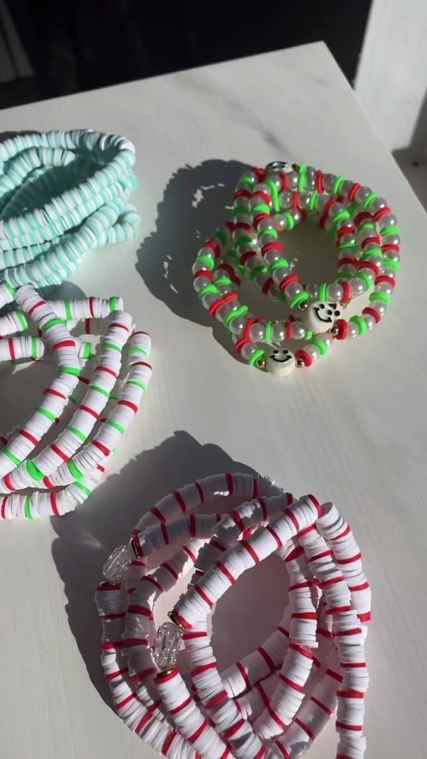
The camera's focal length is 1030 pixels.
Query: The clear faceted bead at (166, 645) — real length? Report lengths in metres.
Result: 0.011 metres
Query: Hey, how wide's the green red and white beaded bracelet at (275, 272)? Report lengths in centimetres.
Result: 5.6 centimetres
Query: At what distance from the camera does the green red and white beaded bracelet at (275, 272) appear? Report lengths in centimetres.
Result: 28.1 centimetres
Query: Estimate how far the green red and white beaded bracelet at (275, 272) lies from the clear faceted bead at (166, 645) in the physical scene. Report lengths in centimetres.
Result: 10.6 centimetres
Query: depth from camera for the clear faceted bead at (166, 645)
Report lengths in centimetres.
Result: 23.1 centimetres
